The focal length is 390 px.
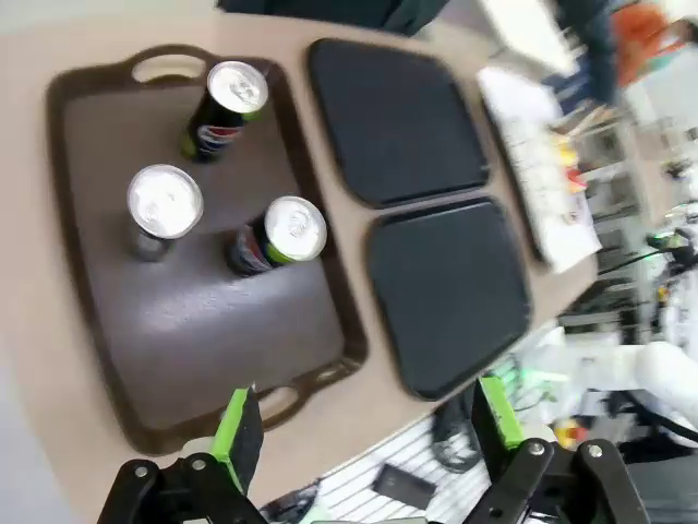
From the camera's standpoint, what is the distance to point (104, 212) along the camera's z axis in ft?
1.05

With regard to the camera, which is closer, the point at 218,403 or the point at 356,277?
the point at 218,403

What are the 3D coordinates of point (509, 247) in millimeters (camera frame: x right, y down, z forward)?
(282, -65, 689)

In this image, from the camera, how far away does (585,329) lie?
2433 mm

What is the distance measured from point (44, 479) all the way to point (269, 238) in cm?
32.8

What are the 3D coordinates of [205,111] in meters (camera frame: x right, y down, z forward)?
(-0.128, -0.144, 0.296)

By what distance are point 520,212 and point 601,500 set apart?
73.2cm

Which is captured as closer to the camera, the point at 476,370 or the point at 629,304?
the point at 476,370

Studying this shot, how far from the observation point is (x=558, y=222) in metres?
0.74

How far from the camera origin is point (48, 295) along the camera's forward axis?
0.939 feet

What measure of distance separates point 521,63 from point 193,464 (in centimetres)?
118.0

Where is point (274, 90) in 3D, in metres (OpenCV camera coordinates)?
(-0.101, -0.236, 0.437)

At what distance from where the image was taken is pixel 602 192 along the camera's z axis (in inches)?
83.62

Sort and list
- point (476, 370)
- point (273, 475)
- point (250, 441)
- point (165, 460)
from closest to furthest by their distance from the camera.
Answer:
point (250, 441) → point (165, 460) → point (273, 475) → point (476, 370)

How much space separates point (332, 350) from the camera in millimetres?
452

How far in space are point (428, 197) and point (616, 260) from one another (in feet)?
6.85

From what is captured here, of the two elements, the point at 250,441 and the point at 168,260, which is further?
the point at 168,260

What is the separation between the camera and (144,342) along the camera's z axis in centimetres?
33.6

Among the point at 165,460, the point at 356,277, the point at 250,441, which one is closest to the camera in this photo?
the point at 250,441

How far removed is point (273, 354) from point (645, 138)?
259.6 centimetres

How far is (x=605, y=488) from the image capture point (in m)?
0.07

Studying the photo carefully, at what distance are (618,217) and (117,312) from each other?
248.4 centimetres

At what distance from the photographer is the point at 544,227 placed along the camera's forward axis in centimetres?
69.9
